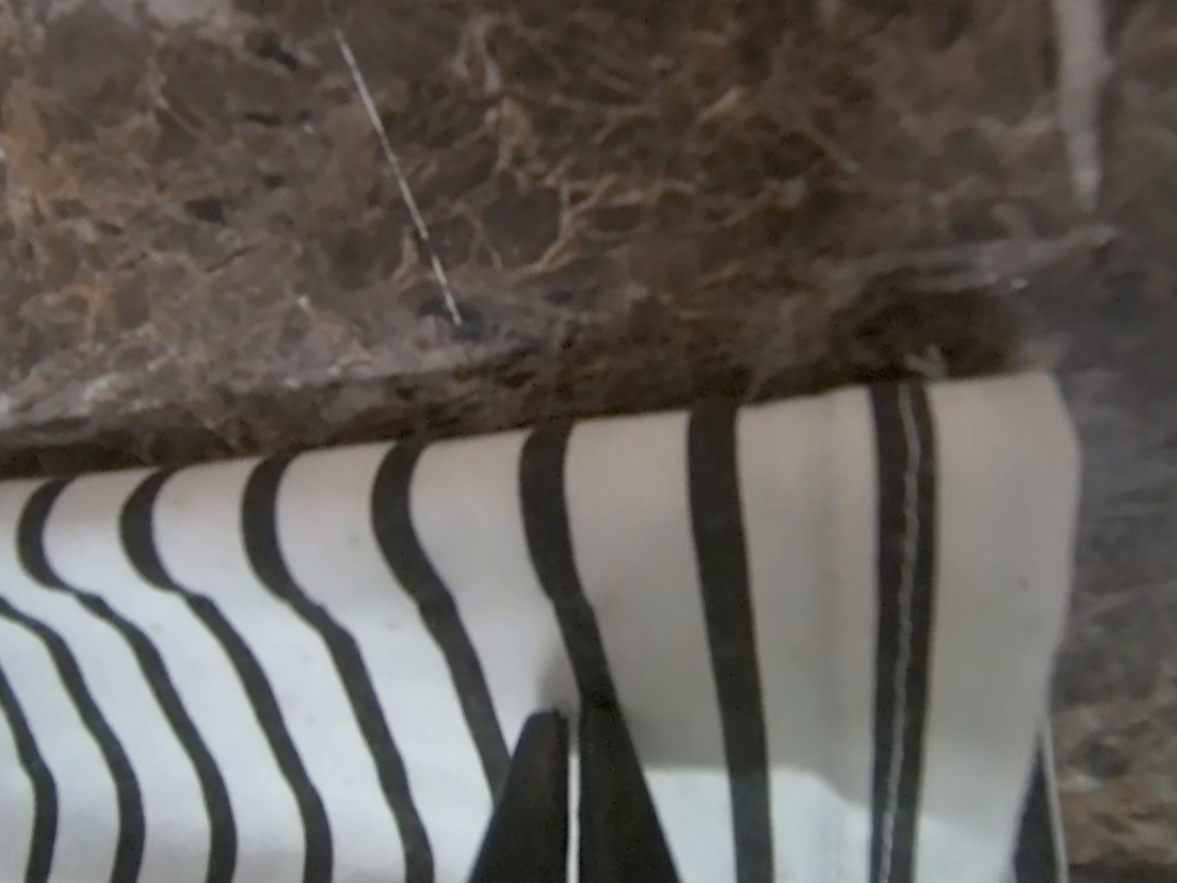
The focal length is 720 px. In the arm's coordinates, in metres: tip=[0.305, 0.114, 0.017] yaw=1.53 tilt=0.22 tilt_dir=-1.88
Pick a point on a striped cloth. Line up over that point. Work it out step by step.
Striped cloth: pixel (101, 728)
Spot straight below the gripper: (590, 691)
Offset right in the image ≈ -0.080 m
Offset up in the image ≈ -0.018 m
Image right, in the arm's axes = (cos(yaw), sin(yaw)) = (cos(1.53), sin(1.53)) = (0.041, 0.999)
Image up, in the arm's axes = (-sin(yaw), cos(yaw)) = (-0.999, 0.041)
Move = offset right × image right + offset up × image up = -0.080 × (0.041, 0.999) + (-0.018) × (-0.999, 0.041) = (0.015, -0.081) m
Target = tip + move = (0.305, 0.114) + (0.015, -0.081) = (0.320, 0.033) m
Distance to move = √(0.015² + (-0.081)²) = 0.082 m
Lined up before moving (within 0.02 m)? 0.082 ≥ 0.02, so no
